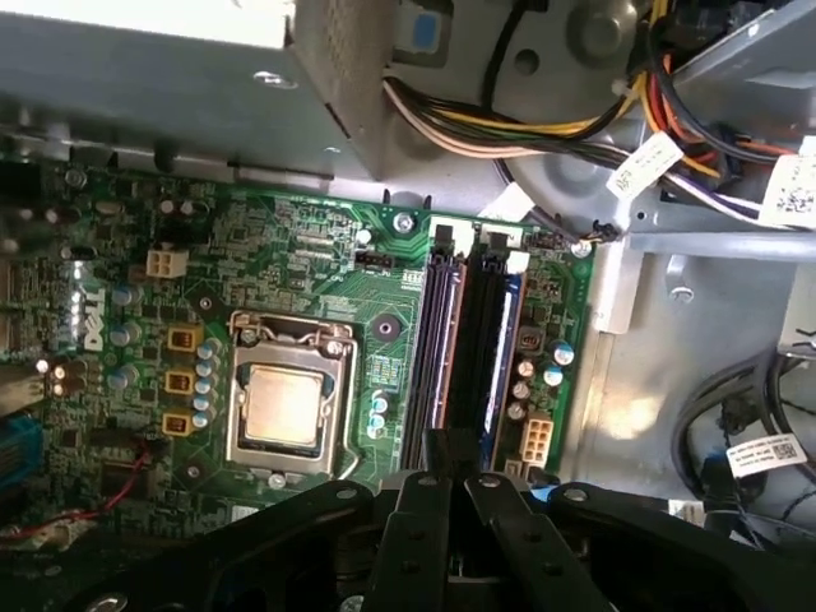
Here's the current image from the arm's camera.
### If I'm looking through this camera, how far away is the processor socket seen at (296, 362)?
20.6 cm or so.

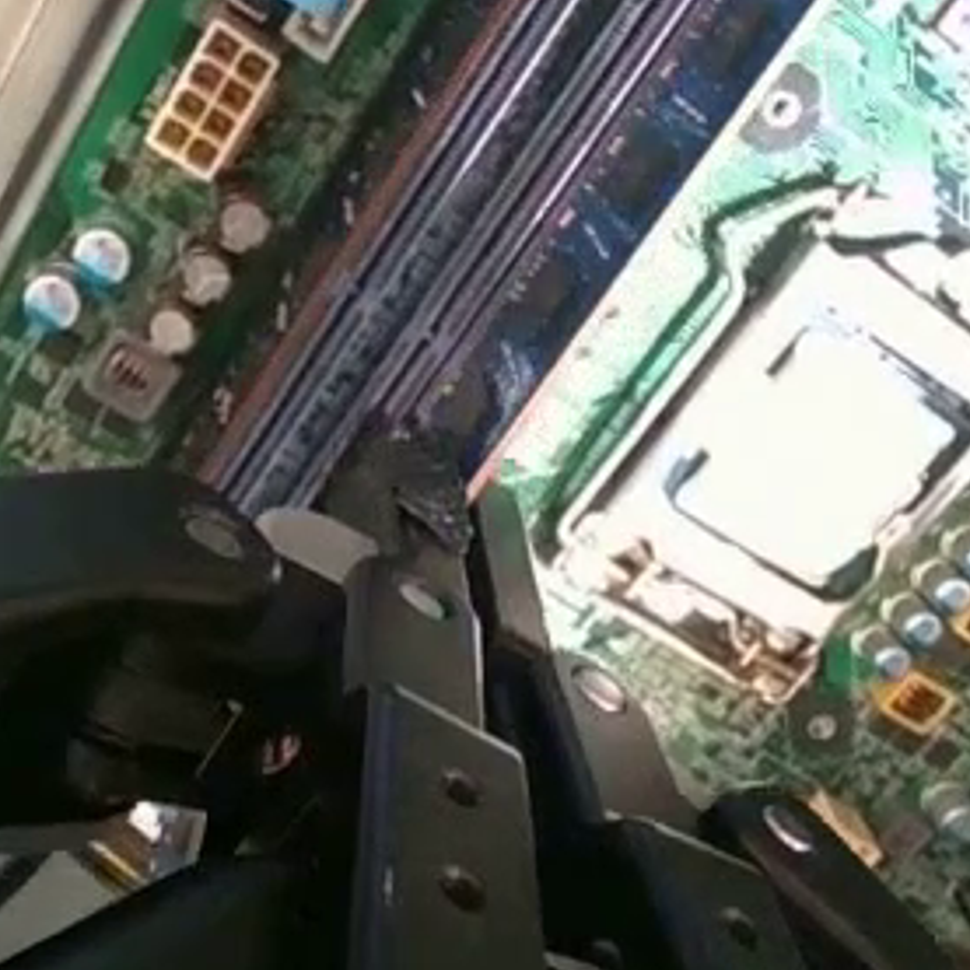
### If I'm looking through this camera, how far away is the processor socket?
21.0 cm or so.

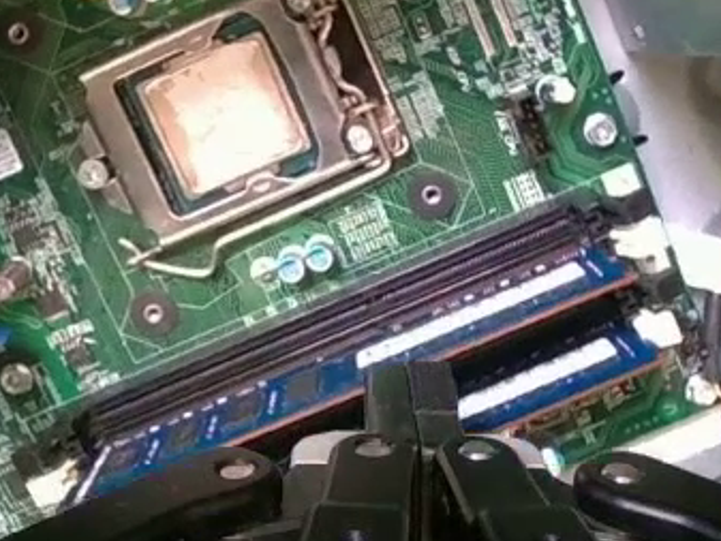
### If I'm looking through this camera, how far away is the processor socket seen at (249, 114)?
19.8 cm or so.

